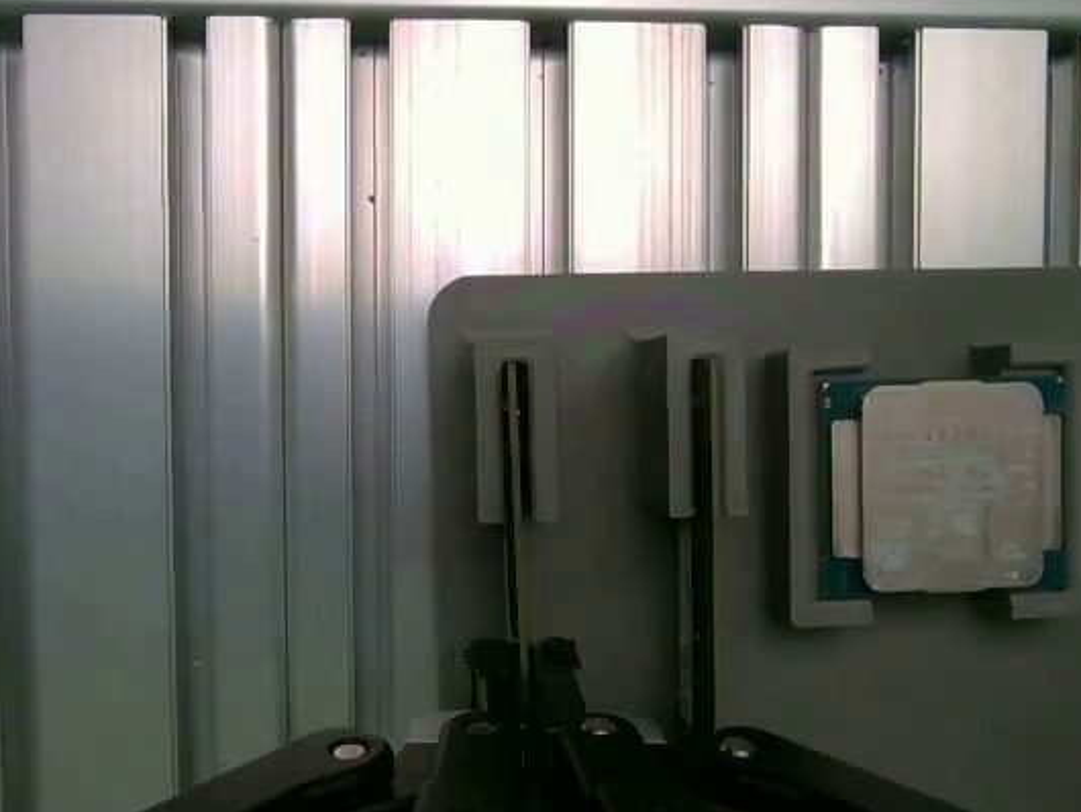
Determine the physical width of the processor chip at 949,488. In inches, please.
1.6 inches
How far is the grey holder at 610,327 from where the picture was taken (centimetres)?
Roughly 17.3 centimetres.
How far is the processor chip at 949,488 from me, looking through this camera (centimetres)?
It's about 16.2 centimetres away.
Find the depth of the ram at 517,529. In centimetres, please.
Looks like 15.0 centimetres.
